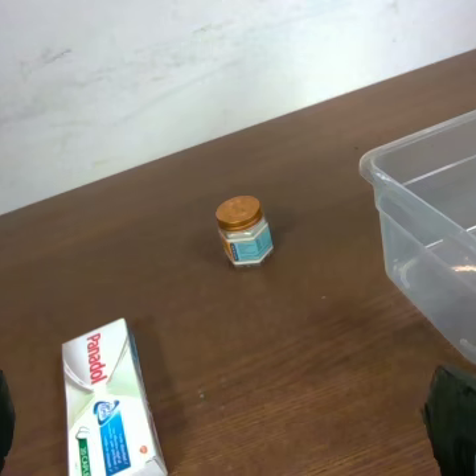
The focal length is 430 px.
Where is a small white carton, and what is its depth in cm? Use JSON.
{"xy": [111, 436], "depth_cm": 24.8}
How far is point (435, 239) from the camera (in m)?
0.24
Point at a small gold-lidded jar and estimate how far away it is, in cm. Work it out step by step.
Position in the image: (243, 226)
Edges: (233, 199), (255, 264)
Span in pixels = √((255 − 233)² + (264 − 199)²) = 69 px
Physical span ≈ 6.0 cm
Distance = focal length × physical span / span in pixels = 430 × 6.0 / 69 = 37.4 cm
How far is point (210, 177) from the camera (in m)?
0.53
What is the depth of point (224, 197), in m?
0.49
